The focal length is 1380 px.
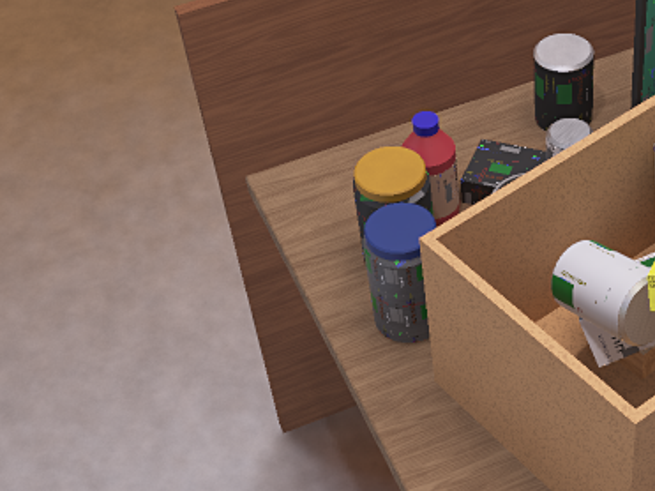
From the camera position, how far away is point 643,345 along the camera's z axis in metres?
1.30

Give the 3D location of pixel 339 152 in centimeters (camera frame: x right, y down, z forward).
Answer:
(1.6, -11.8, 176.9)

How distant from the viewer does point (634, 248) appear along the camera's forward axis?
1.56 metres

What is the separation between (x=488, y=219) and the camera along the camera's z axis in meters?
1.36

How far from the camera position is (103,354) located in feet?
8.38

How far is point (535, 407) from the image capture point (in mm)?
1299

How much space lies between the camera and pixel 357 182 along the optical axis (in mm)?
1518

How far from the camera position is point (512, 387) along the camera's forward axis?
132.1 centimetres

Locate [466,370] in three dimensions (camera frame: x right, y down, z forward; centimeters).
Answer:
(14.2, 12.7, 139.6)

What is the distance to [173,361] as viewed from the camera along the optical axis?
8.270 feet

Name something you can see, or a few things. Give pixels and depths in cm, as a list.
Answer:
- can (608,292): 128.9 cm
